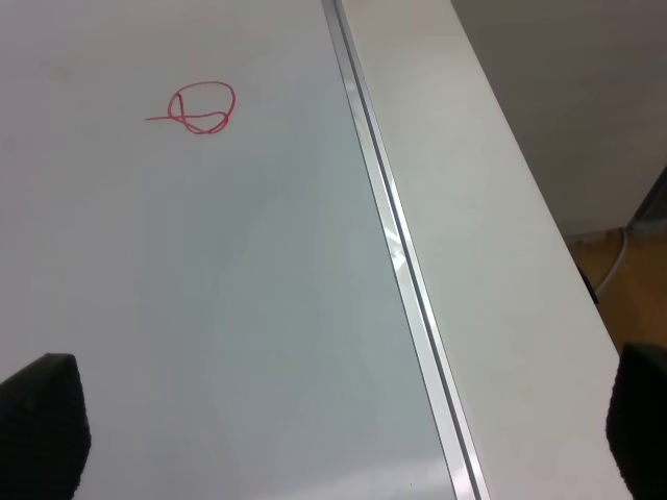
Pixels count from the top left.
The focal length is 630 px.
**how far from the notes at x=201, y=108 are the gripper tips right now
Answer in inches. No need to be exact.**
17 in

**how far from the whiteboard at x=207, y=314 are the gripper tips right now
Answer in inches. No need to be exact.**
11 in

